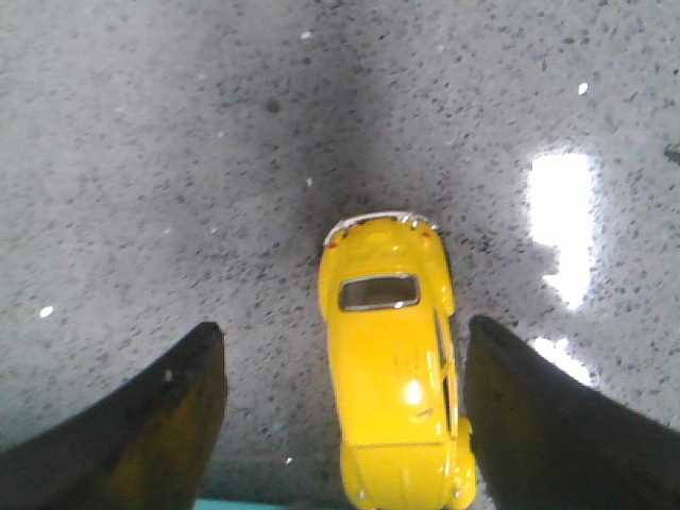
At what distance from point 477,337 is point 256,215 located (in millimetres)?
112

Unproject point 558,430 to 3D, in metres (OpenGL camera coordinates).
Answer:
(0.029, -0.026, -0.071)

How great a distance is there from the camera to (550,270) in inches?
7.07

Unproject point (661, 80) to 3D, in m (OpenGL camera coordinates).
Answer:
(0.100, 0.048, -0.165)

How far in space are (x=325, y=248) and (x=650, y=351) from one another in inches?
4.52

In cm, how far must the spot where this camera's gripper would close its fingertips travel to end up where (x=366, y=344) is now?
4.6

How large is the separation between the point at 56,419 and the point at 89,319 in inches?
1.90

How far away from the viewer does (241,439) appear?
0.686ft

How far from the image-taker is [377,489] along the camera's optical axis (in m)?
0.176

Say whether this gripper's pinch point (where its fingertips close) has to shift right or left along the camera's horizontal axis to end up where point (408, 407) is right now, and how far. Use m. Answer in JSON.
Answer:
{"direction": "right", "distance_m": 0.021}

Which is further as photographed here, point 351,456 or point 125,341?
point 125,341

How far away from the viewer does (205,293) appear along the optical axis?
0.203m

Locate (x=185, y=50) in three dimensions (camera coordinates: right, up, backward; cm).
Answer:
(-5.6, 6.6, -19.1)

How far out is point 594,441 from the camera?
0.216 feet

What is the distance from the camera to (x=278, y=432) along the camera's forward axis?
20.6 centimetres

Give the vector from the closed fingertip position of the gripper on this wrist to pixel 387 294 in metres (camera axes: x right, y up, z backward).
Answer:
(0.015, 0.014, -0.045)

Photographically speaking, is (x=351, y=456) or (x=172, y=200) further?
(x=172, y=200)

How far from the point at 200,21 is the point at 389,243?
10.5cm

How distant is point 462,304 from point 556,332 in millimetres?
33

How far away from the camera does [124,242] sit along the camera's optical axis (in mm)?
206

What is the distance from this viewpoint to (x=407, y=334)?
0.521 feet

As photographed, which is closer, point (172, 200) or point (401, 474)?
point (401, 474)

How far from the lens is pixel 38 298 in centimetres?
21.6

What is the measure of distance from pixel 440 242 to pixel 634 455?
0.117m

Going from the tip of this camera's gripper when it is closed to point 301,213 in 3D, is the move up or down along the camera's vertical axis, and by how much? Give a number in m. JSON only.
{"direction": "up", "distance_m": 0.041}
